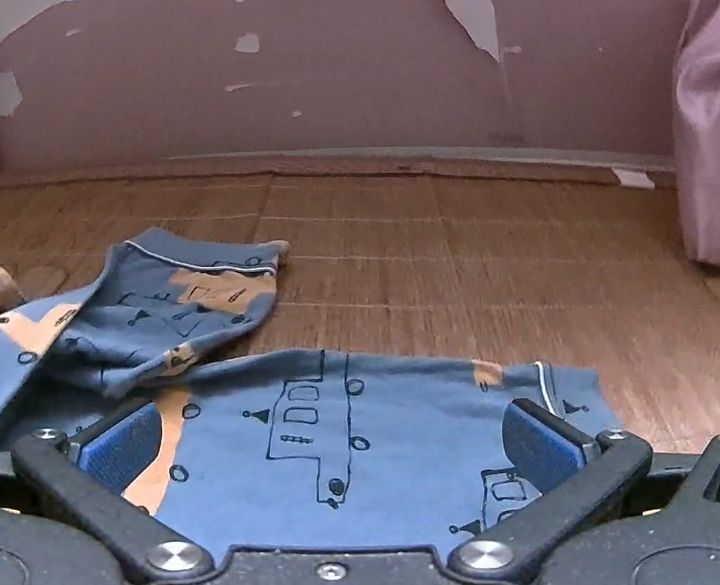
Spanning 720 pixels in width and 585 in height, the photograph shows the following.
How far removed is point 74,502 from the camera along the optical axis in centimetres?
6.5

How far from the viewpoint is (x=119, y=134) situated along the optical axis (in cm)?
60.7

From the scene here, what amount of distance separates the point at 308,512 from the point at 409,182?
0.380m

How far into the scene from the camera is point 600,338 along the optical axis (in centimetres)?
32.6

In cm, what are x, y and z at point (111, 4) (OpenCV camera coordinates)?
(-29.8, -34.8, 52.2)

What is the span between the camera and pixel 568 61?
56.3cm

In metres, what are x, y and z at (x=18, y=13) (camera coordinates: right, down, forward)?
(-0.440, -0.361, 0.513)

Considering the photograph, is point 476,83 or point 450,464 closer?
point 450,464

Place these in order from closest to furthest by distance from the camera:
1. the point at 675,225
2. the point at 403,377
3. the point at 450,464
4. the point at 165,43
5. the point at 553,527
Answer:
the point at 553,527
the point at 450,464
the point at 403,377
the point at 675,225
the point at 165,43

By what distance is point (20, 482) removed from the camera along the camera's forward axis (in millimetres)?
75

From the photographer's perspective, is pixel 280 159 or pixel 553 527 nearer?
pixel 553 527

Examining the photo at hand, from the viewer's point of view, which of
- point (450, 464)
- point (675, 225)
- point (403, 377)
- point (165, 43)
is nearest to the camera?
point (450, 464)

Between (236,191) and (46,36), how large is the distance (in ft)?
1.176

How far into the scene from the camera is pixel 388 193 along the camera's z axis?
0.505 metres

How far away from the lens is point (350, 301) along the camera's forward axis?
35.6 centimetres

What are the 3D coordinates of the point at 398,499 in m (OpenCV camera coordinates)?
(0.018, 0.093, 0.225)

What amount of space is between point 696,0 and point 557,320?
44.5 centimetres

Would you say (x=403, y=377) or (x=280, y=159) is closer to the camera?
(x=403, y=377)

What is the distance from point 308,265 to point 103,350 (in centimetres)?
17.4

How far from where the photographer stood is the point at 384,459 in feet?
0.800

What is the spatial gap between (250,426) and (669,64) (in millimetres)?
652

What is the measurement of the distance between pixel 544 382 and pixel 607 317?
96 millimetres

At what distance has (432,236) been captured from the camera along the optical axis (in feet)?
1.430
